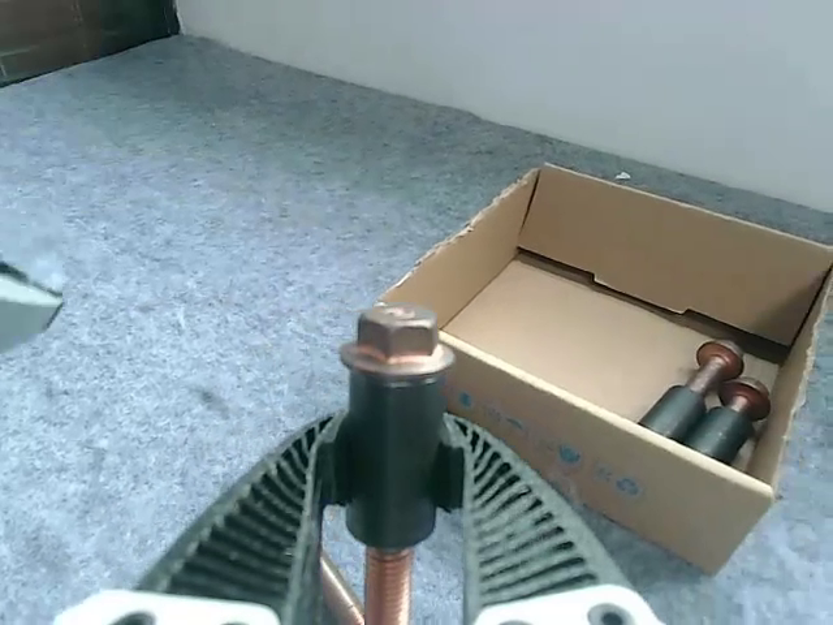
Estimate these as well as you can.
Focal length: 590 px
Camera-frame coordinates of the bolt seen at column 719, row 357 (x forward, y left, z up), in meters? 0.265, -0.130, -0.020
